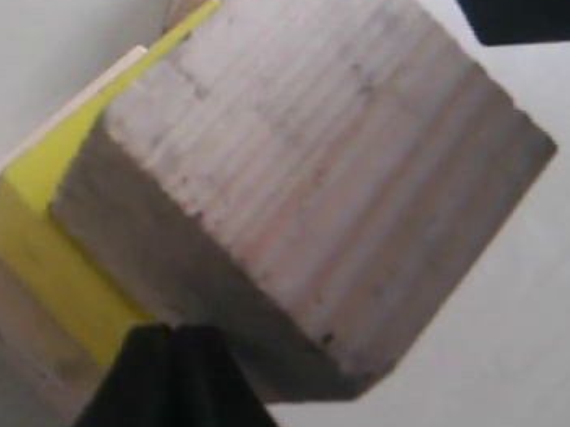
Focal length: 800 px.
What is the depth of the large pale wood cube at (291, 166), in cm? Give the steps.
True span: about 4.8 cm
Endpoints: (176, 51), (435, 310)
Span in the image = sqrt((435 - 176)^2 + (310 - 51)^2) = 366 px
Distance = focal length * true span / span in the image = 800 * 4.8 / 366 = 10.5 cm
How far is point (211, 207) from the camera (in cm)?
9.9
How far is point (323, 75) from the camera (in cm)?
10.9
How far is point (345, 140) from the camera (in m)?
0.107
